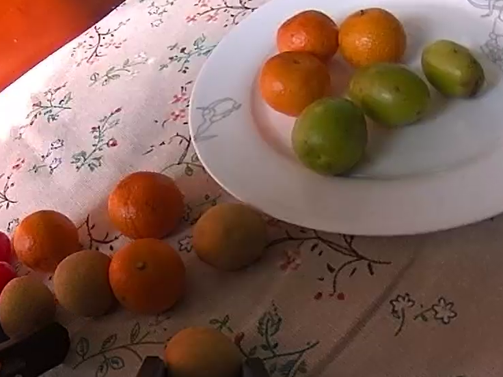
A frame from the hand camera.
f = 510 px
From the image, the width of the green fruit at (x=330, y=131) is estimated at 29 mm.
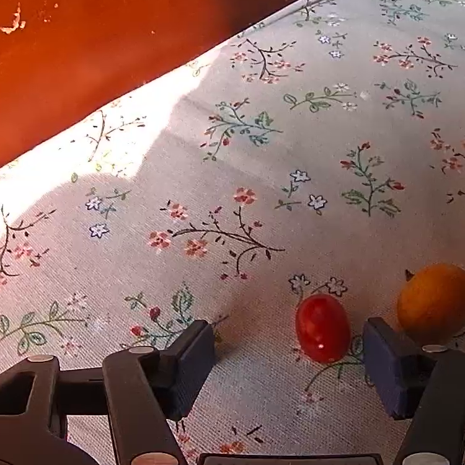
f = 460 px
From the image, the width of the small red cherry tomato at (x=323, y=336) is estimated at 19 mm.
